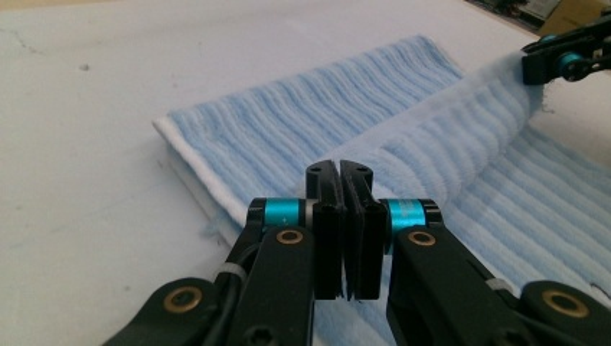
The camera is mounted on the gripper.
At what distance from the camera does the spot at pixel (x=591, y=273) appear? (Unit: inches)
Depth: 6.8 in.
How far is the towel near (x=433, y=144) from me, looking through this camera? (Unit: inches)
Roughly 6.9 in.
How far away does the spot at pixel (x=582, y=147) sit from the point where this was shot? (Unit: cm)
It's about 26.4 cm away.
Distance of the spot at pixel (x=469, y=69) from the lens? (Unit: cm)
32.2 cm, roughly.
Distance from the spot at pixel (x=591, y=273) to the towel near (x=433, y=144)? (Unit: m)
I'd say 0.114 m.
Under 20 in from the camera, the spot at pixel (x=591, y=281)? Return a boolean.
True
